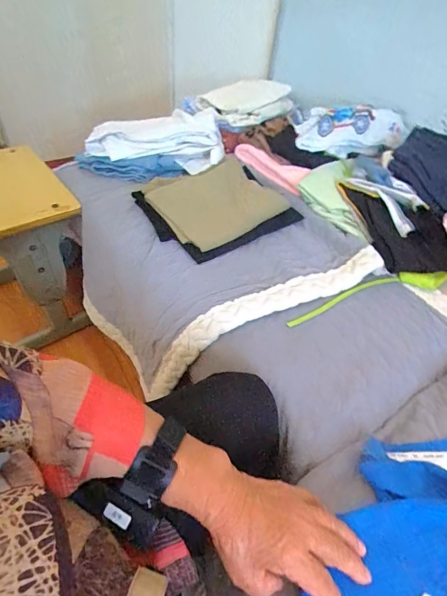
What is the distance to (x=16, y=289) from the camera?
1.083 metres

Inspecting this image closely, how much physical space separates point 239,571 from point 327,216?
58.8 cm

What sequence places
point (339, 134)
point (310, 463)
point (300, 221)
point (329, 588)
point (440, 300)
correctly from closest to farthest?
point (329, 588), point (310, 463), point (440, 300), point (300, 221), point (339, 134)

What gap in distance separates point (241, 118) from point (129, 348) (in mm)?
636

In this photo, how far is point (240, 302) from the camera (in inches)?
21.31

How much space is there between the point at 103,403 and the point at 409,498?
1.034ft

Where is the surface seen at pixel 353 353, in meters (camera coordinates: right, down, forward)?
(0.175, 0.075, 0.481)

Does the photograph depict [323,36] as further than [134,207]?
Yes

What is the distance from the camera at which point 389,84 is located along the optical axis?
1.128m

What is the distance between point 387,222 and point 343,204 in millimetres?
91

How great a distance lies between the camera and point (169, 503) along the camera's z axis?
29.9 cm

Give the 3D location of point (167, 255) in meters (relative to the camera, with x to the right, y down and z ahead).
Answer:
(-0.098, -0.074, 0.626)

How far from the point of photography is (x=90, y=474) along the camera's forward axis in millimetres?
305

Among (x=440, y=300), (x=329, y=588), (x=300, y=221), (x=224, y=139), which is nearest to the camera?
(x=329, y=588)

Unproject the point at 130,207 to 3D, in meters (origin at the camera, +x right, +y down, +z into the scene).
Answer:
(-0.186, -0.181, 0.713)

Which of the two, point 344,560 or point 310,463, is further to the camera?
point 310,463

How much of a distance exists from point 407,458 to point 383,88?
3.800 ft

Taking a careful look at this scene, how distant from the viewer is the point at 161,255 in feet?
2.070

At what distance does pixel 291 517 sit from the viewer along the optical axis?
30.8 centimetres

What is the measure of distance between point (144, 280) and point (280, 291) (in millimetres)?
254

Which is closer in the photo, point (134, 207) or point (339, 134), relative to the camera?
point (134, 207)

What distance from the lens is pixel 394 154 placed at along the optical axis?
72.2 centimetres

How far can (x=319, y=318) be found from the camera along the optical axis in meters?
0.539
